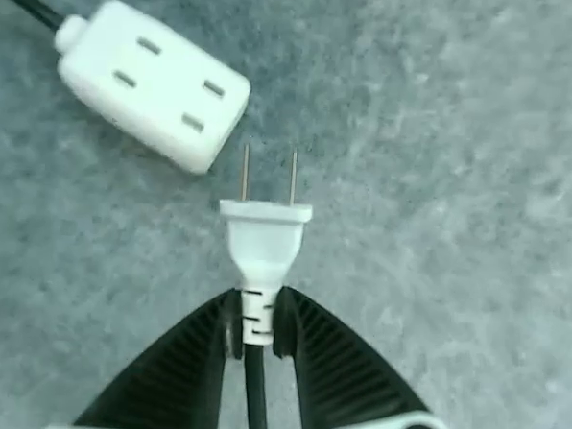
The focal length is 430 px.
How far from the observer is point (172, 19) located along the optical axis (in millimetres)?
140

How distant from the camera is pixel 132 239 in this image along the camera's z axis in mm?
152

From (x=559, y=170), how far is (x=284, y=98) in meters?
0.104

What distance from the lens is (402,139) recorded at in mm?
151

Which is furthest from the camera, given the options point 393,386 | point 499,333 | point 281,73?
point 499,333

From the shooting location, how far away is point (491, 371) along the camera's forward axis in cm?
17.0

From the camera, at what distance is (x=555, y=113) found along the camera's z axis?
0.154 metres

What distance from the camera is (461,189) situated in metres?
0.156

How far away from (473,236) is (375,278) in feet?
0.130

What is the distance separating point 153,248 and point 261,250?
5.3cm

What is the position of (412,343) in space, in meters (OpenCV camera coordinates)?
(0.048, 0.049, 0.165)

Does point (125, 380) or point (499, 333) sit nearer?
point (125, 380)

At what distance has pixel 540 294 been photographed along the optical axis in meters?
0.167

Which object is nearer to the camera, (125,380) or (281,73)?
(125,380)

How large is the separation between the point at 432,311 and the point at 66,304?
133 mm

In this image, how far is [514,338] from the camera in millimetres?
169

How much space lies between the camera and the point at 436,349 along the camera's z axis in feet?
0.546

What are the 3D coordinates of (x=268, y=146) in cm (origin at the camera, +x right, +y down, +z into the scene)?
(-0.6, -2.3, 14.9)

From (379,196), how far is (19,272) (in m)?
0.128

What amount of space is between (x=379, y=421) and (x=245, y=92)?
9.5 centimetres

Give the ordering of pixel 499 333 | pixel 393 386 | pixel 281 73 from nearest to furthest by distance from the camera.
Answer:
pixel 393 386, pixel 281 73, pixel 499 333

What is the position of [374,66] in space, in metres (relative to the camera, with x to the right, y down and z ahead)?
(0.030, -0.050, 0.146)

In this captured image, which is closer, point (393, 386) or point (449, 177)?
point (393, 386)
